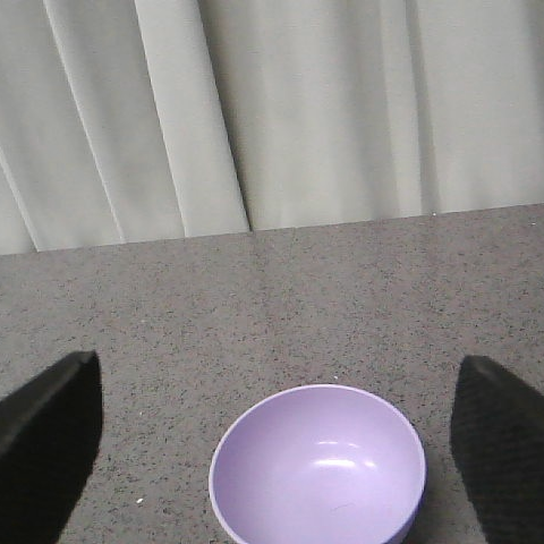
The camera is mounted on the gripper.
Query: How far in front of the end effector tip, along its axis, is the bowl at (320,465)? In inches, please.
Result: 8.4 in or so.
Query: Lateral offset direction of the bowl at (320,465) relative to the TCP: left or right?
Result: For the bowl at (320,465), it's right.
